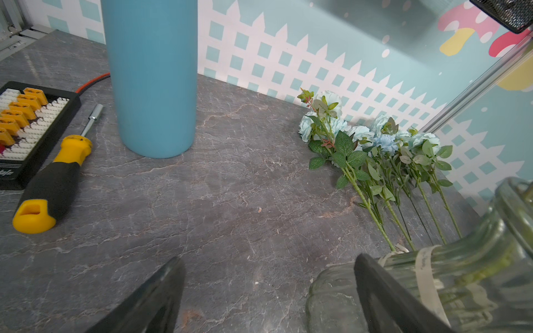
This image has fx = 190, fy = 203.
<question>To bring the blue vase within the gripper's grasp, should the gripper travel toward the camera image's right side?</question>
<answer>no</answer>
<question>Relative to the blue vase, is steering to the left a move toward or away from it?</question>
<answer>toward</answer>
